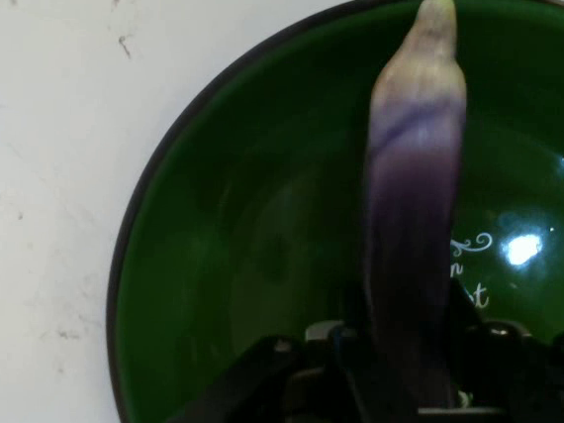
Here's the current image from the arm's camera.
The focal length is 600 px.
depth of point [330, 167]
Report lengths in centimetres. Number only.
22.4

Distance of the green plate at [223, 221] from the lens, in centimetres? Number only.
22.7

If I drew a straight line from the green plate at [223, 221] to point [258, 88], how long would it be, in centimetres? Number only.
5.2

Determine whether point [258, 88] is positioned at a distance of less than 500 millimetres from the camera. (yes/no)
Yes.

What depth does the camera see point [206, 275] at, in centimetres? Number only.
22.9

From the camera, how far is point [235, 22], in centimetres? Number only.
23.7

